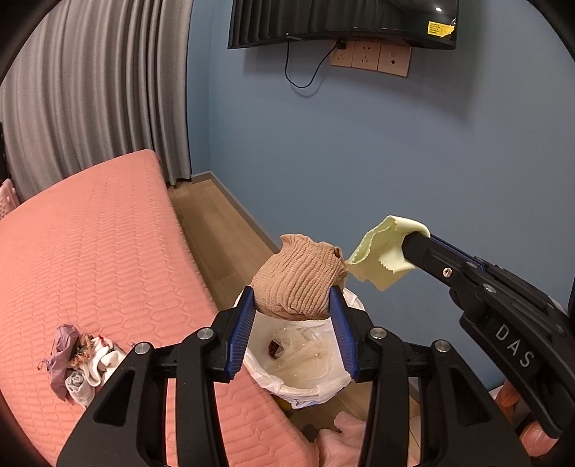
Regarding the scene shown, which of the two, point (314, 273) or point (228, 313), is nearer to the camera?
point (228, 313)

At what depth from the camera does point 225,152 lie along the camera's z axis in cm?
129.2

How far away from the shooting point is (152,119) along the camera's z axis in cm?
112.5

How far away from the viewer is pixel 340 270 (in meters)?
0.118

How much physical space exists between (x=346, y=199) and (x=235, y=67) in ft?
3.011

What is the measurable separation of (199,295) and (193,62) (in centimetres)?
152.6

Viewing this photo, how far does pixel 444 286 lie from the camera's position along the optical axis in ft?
1.534

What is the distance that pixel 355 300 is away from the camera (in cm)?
39.3

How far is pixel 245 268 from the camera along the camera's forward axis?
1.066 metres

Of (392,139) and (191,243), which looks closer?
(392,139)

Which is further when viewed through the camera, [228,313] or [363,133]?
[363,133]

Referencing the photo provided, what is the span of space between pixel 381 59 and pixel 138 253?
737mm

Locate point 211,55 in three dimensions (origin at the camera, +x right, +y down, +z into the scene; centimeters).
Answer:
(-53.8, -119.4, 103.7)

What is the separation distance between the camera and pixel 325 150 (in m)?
0.653

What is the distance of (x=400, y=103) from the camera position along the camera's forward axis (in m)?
0.402

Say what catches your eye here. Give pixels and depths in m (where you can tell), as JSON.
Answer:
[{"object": "white-lined bin", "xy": [334, 382], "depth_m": 0.268}, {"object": "pink bed", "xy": [90, 251]}, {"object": "mounted TV", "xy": [341, 21]}, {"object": "bunched tan ribbed stocking", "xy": [300, 278], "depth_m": 0.112}]

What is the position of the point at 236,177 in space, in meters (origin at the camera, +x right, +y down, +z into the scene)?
(-0.340, -0.347, 1.287)

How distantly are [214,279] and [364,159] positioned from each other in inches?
32.84
